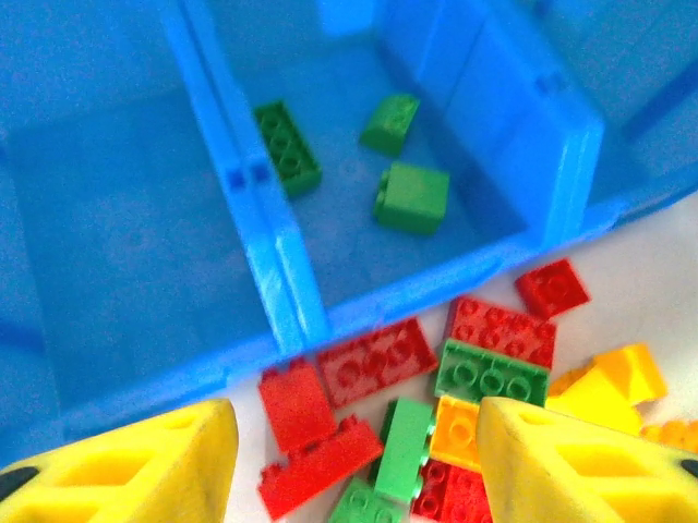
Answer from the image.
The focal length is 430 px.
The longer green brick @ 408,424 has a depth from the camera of 22.4 centimeters.
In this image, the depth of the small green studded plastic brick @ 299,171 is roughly 28.2 centimeters.
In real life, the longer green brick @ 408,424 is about 4.8 centimeters long.
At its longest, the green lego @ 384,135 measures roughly 4.1 centimeters.
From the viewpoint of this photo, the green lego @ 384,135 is 29.5 centimeters away.
